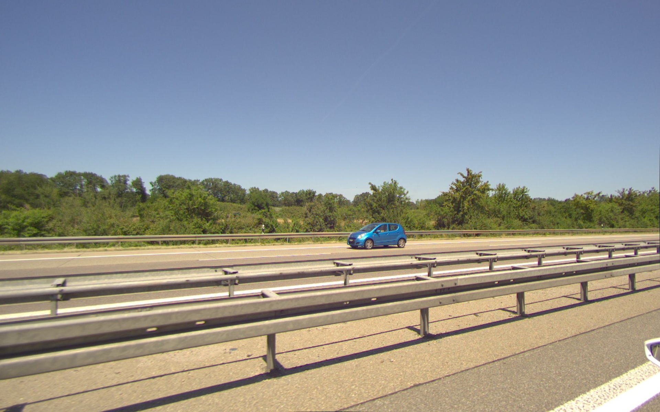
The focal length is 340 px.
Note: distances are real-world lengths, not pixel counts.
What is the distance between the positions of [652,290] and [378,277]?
5.49 m

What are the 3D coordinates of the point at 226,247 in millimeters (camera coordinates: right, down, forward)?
(-5523, 1976, 17652)

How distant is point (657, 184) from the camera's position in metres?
64.8

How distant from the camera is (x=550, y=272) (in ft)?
16.9

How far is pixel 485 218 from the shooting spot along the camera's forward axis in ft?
126

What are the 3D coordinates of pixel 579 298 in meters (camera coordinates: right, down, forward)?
(4.43, 1.56, 6.08)

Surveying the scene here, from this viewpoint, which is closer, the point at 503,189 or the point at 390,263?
the point at 390,263

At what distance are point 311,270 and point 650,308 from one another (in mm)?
5540

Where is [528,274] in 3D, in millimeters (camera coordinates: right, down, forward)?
(2802, 912, 4836)

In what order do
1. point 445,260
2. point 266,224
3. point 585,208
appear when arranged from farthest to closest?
1. point 585,208
2. point 266,224
3. point 445,260

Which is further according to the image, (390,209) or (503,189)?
(503,189)

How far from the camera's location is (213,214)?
2468 cm

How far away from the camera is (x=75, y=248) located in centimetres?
1705

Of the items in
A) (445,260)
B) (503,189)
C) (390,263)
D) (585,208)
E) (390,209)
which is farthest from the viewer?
(585,208)

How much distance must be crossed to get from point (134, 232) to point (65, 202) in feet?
13.7

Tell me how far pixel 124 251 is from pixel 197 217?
339 inches

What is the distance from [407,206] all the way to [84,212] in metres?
25.9

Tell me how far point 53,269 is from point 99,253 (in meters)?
5.02

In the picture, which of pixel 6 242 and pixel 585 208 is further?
pixel 585 208

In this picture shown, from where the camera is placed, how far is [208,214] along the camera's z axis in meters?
25.2

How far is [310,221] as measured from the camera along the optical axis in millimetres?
28485

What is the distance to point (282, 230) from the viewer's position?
76.5 ft

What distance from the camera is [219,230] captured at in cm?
2410
